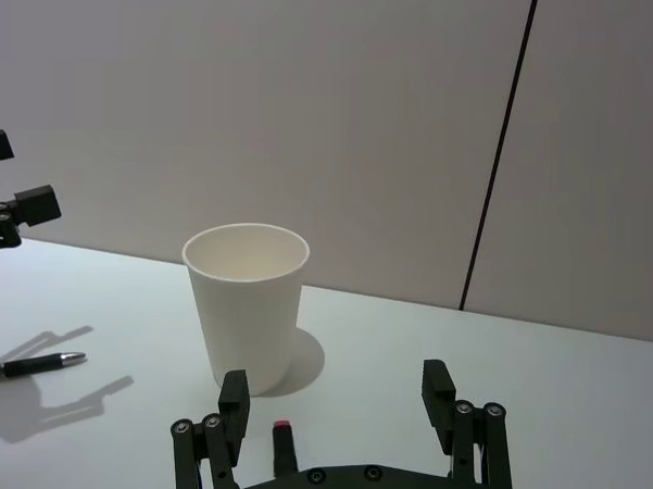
The surface at (604, 268) has a depth from the camera of 39.4 centimetres.
Between the surface at (160, 14) and the surface at (32, 483), the object deeper in the scene is the surface at (160, 14).
Relative to the camera, the surface at (76, 84) sits at a depth of 43.1 centimetres.
Of the surface at (409, 52) and the surface at (354, 221), the more distant from the viewpoint is the surface at (354, 221).
The surface at (497, 429) is at a depth of 14.0 centimetres.
